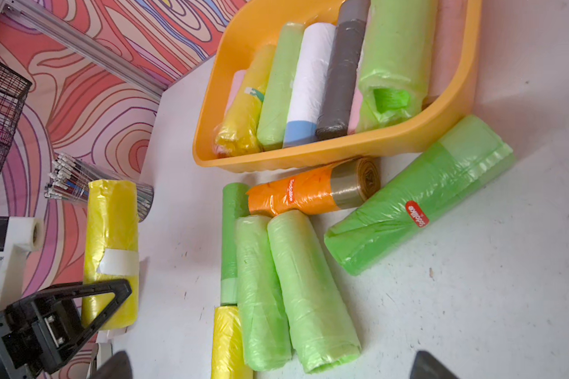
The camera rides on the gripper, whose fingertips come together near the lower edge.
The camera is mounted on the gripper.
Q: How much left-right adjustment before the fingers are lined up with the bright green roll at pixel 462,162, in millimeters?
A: That's 136 mm to the right.
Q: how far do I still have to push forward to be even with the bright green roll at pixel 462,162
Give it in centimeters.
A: Approximately 14.2 cm.
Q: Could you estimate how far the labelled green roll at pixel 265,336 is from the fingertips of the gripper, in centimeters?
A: approx 20.8 cm
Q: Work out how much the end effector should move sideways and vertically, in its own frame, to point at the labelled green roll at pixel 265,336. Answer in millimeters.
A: Move 6 mm to the left and 153 mm down.
